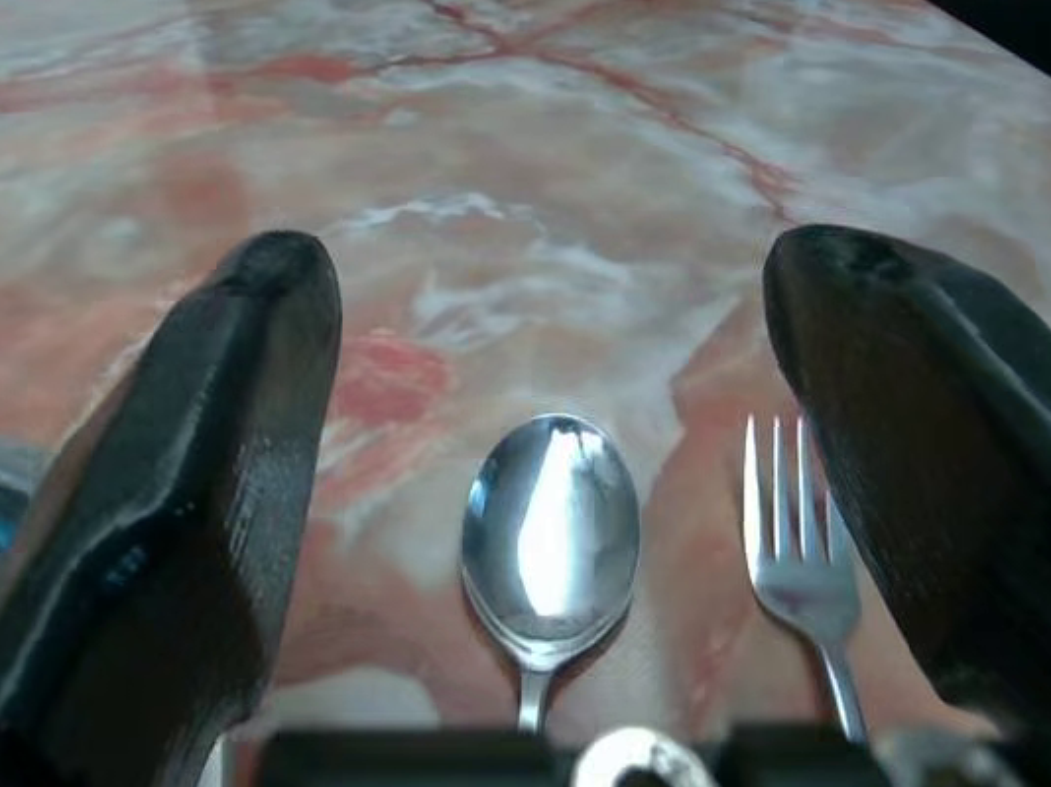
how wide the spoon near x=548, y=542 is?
Roughly 3.6 cm
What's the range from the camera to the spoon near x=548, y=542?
Roughly 16.4 cm
